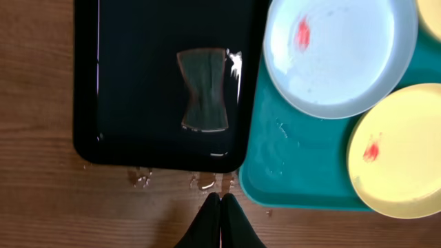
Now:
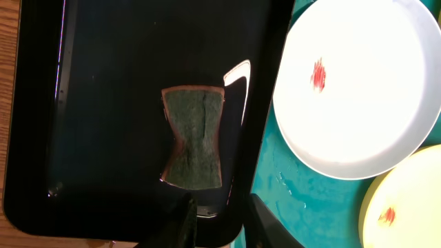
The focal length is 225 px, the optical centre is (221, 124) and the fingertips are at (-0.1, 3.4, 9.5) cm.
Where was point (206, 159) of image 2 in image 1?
[214, 106]
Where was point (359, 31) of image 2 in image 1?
out of view
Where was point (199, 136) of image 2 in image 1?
[208, 88]
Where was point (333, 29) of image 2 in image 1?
out of view
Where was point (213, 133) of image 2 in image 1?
[218, 85]
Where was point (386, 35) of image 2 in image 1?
out of view
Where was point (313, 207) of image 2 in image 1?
[306, 145]
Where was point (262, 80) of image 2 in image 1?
[254, 40]
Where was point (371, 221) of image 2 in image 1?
[355, 156]
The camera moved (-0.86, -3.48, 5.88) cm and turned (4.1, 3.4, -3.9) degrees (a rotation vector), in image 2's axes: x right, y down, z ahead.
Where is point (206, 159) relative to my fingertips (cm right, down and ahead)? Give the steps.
In image 1: (214, 106)
Lens distortion: small
Corrected for the turn = (214, 106) rotated by (-4.1, -3.4, 3.9) degrees = (201, 121)
Shift in y = 121 - 159 = -38 px
Pixels from centre = 121 - 124 = -3 px
Depth = (focal length · move down - pixels from centre · move ahead) / shift = (225 · (-3.48) - (-3) · 5.88) / (-38) = (-783 - (-17.64)) / (-38) = -765.36 / (-38) = 20.1 cm
Right of the camera = (x - centre x) · depth / focal length = (206 - 221) · 20.1 / 225 = -1.3 cm
Down from the camera = (y - centre y) · depth / focal length = (159 - 124) · 20.1 / 225 = 3.1 cm
From the fingertips = (right, down, depth) - fingertips = (-1.3, 3.1, 20.1) - (-0.1, 3.4, 9.5) = (-1.2, -0.3, 10.6) cm
Between the fingers? no
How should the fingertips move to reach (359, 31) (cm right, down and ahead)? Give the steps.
In image 1: out of view, so can't triangulate
Depth by eye ≈ 21.8 cm
Right of the camera ≈ 13.5 cm
Down from the camera ≈ -9.2 cm
From the fingertips = (right, down, depth) - fingertips = (13.5, -9.2, 21.8) - (-0.1, 3.4, 9.5) = (13.6, -12.6, 12.3) cm
Between the fingers? no
